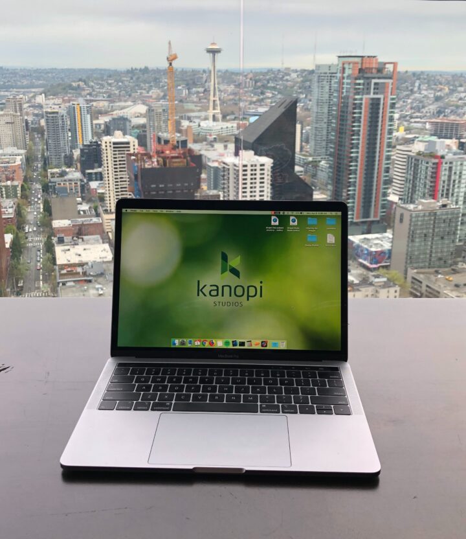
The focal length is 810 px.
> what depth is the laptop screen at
Looks like 99.6 cm.
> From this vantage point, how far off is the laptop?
It's 98.7 cm away.
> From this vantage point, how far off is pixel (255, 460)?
Estimated at 81.8 cm.
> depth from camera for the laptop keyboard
Its depth is about 92.2 cm.
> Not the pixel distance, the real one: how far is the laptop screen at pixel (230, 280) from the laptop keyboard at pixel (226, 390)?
It's about 14.5 cm.
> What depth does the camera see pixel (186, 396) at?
About 91.2 cm.
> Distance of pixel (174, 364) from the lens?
Around 97.1 cm.
